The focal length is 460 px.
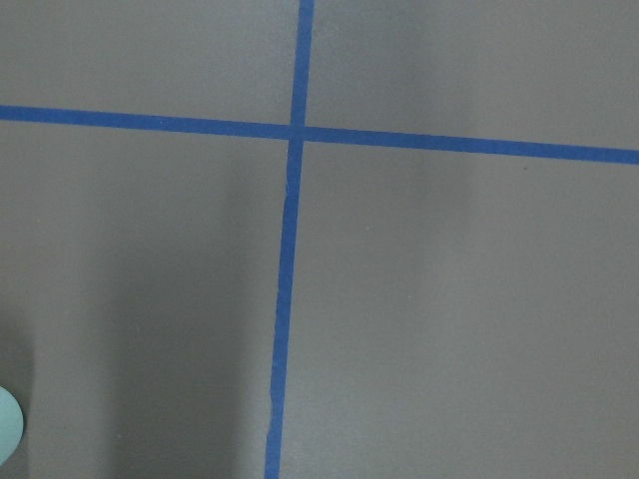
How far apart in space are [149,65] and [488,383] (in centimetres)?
31.9

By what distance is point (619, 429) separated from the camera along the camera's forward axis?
1.048 feet

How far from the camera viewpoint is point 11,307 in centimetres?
30.9

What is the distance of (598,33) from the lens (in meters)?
0.321

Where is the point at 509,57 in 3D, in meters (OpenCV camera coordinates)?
(0.132, -0.126, 0.320)

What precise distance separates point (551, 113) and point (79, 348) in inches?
14.23

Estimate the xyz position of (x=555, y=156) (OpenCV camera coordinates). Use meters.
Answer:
(0.164, -0.057, 0.320)

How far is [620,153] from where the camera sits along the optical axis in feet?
1.054

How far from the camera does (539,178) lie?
1.049ft

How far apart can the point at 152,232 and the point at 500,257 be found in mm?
239

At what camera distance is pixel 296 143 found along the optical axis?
316mm

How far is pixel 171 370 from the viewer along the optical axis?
1.022 feet

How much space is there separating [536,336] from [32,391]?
0.345 meters

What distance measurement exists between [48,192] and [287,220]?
0.162 metres

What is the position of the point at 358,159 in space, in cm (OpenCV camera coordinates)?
(2.7, -5.4, 31.6)

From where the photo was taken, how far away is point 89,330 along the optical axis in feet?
1.017

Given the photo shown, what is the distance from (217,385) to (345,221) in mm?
142

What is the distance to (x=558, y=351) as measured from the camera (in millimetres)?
319
